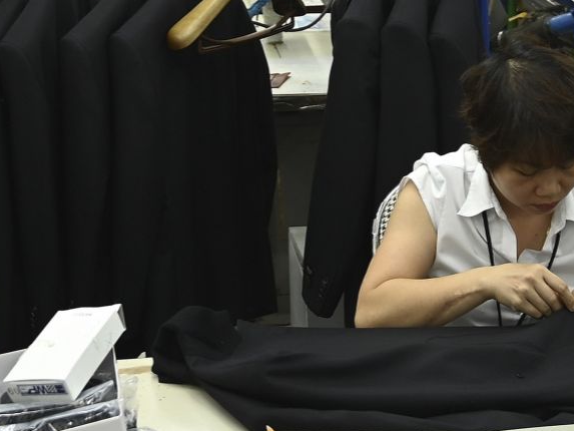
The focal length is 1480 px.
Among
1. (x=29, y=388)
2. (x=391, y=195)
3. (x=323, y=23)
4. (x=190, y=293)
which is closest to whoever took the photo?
(x=29, y=388)

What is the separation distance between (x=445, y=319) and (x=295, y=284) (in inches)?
44.9

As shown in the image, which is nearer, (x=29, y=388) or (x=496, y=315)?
(x=29, y=388)

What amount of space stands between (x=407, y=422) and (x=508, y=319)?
524mm

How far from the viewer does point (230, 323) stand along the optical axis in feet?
6.68

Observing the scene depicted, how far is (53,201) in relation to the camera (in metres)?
2.72

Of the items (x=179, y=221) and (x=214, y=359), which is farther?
(x=179, y=221)

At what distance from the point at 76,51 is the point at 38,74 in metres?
0.08

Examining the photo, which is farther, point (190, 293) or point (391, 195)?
point (190, 293)

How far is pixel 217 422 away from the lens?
1896mm

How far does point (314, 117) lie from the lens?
401cm

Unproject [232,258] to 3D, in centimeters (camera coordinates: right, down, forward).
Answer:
(-11, 8, 292)

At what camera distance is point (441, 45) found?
2673 mm

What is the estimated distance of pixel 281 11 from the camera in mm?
3210

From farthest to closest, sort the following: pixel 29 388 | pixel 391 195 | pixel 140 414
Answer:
pixel 391 195
pixel 140 414
pixel 29 388

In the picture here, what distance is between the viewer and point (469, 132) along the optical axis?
7.71 feet

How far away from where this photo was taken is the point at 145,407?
1934 millimetres

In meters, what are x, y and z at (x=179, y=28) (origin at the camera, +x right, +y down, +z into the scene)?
(-0.20, -0.35, 2.74)

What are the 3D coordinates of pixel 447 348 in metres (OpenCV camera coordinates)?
(0.21, 0.17, 1.96)

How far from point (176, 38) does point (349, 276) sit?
55cm

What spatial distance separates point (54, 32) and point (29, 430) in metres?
1.39

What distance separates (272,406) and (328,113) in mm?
981

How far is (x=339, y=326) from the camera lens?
3.10m
